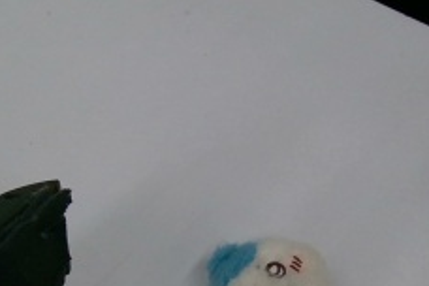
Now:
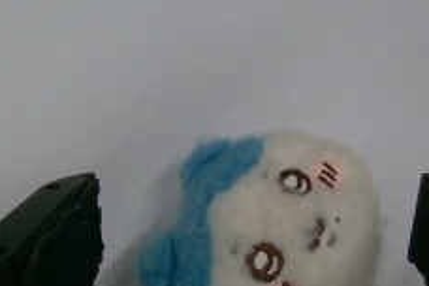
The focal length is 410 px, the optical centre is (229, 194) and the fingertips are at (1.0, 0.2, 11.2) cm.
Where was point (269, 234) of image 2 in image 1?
out of view
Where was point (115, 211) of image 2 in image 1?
out of view
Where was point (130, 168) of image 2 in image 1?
[172, 266]
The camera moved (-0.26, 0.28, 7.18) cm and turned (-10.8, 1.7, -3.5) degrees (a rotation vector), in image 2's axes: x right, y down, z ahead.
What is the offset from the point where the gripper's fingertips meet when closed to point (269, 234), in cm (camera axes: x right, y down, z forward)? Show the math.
Same point in image 1: out of view, so can't triangulate
Estimated depth ≈ 8.9 cm
Right of the camera = (x - centre x) × depth / focal length = (269 - 229) × 8.9 / 410 = 0.9 cm
Down from the camera = (y - centre y) × depth / focal length = (234 - 194) × 8.9 / 410 = 0.9 cm
Offset = (right, down, depth) - fingertips = (0.9, 0.9, 8.9) - (1.0, 0.2, 11.2) = (-0.1, 0.7, -2.3) cm
Between the fingers? yes
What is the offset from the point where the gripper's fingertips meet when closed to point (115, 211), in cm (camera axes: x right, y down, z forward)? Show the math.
Same point in image 1: out of view, so can't triangulate
Estimated depth ≈ 12.0 cm
Right of the camera = (x - centre x) × depth / focal length = (115 - 229) × 12.0 / 410 = -3.3 cm
Down from the camera = (y - centre y) × depth / focal length = (211 - 194) × 12.0 / 410 = 0.5 cm
Offset = (right, down, depth) - fingertips = (-3.3, 0.5, 12.0) - (1.0, 0.2, 11.2) = (-4.3, 0.3, 0.8) cm
Between the fingers? maybe
